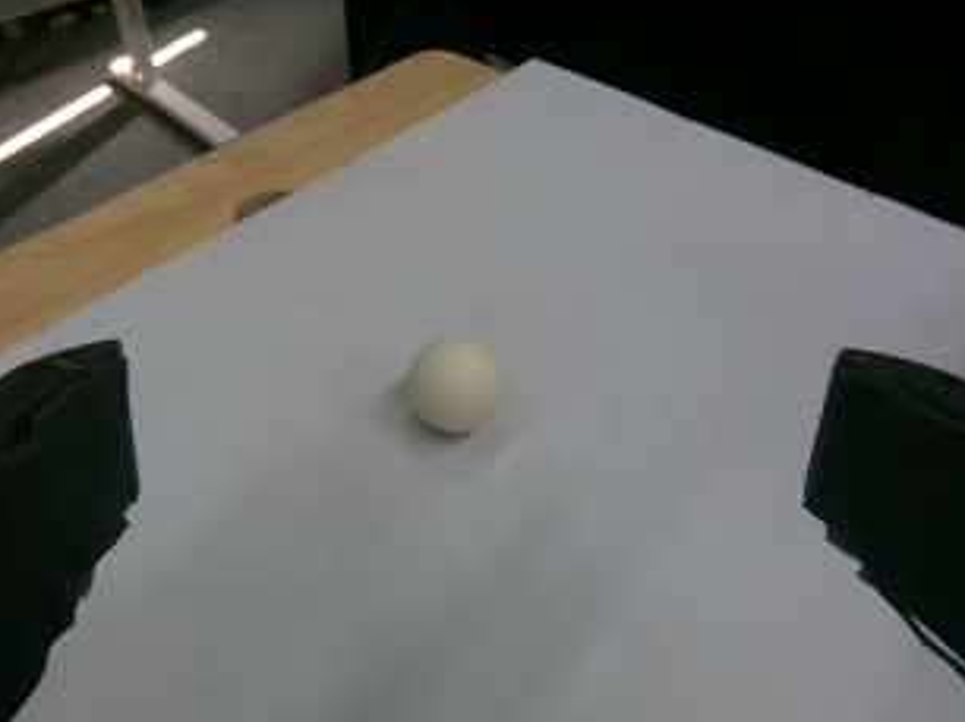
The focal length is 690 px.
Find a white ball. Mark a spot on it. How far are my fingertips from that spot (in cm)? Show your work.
Where the fingertips would meet: at (465, 389), depth: about 11.4 cm
White ball: at (455, 379), depth: about 26.8 cm
Forward = object depth - fingertip depth = 26.8 - 11.4 = 15.4 cm
Right of the fingertips: about 0.9 cm
Down from the fingertips: about 0.7 cm
Straight-line distance = sqrt(forward^2 + right^2 + down^2) = sqrt(15.4^2 + 0.9^2 + 0.7^2) = 15.4 cm
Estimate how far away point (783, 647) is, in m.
0.234
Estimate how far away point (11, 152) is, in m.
1.522
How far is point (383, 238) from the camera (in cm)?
37.6
